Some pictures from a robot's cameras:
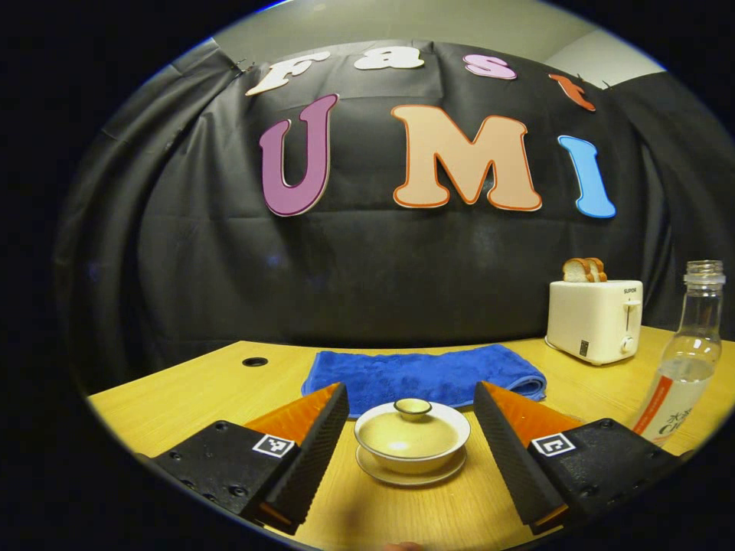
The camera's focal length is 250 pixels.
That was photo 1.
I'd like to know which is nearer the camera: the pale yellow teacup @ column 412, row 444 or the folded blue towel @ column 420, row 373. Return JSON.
{"estimate": "pale yellow teacup"}
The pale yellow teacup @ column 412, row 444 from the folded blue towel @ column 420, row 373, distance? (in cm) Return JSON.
{"estimate_cm": 18.7}
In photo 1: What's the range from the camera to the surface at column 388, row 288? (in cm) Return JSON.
{"estimate_cm": 51.4}
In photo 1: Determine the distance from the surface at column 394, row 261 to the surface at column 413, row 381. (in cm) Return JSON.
{"estimate_cm": 29.1}
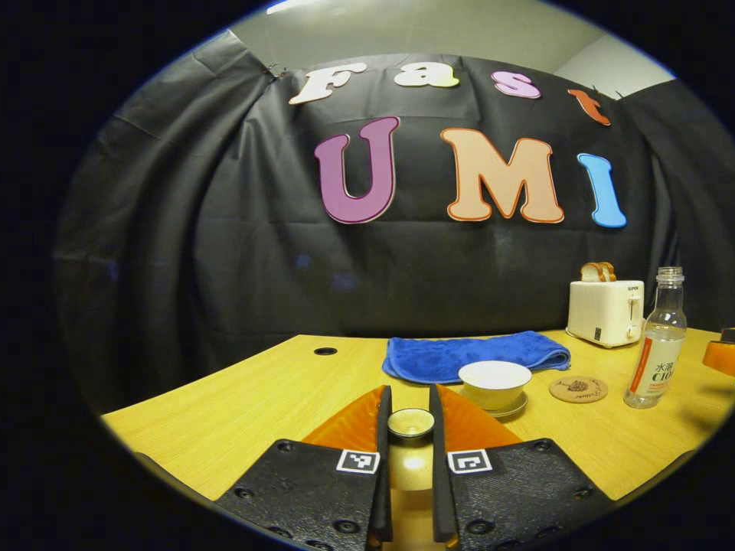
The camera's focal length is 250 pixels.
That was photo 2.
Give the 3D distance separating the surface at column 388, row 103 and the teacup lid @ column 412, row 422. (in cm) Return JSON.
{"estimate_cm": 87.4}
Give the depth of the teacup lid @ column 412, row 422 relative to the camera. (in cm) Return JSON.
{"estimate_cm": 9.1}
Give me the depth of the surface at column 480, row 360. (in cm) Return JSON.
{"estimate_cm": 34.7}
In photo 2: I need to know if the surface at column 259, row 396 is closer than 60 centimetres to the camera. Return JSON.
{"estimate": true}
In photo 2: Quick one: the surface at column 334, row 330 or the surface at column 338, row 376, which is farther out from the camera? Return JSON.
{"estimate": "surface at column 334, row 330"}
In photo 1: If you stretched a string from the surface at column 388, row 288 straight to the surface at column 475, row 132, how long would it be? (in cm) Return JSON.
{"estimate_cm": 48.4}
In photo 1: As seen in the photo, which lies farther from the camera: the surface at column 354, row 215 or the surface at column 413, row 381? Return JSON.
{"estimate": "surface at column 354, row 215"}
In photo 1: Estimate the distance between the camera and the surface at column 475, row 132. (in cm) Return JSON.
{"estimate_cm": 45.9}
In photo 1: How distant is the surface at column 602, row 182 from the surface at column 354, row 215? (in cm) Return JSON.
{"estimate_cm": 70.1}
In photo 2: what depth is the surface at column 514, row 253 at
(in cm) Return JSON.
{"estimate_cm": 53.8}
